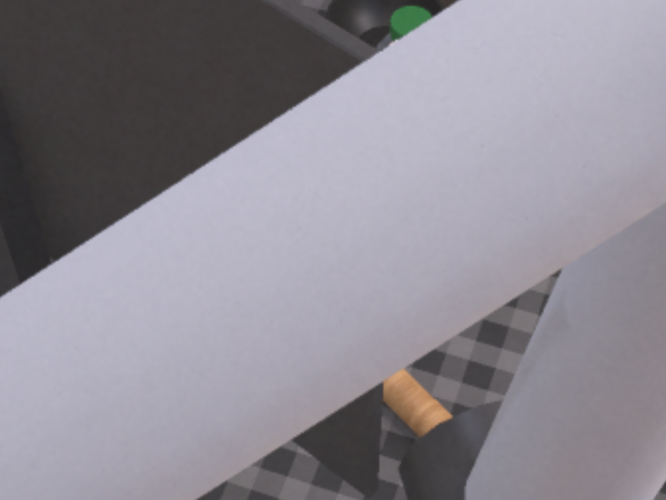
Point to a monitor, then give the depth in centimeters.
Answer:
[4,24], 69.8 centimeters

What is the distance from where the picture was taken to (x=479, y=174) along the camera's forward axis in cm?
35.7

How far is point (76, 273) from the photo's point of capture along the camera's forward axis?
0.378 meters

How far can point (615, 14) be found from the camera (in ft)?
1.165

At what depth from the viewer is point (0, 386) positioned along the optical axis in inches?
14.44

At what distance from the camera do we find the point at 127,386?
0.362 m
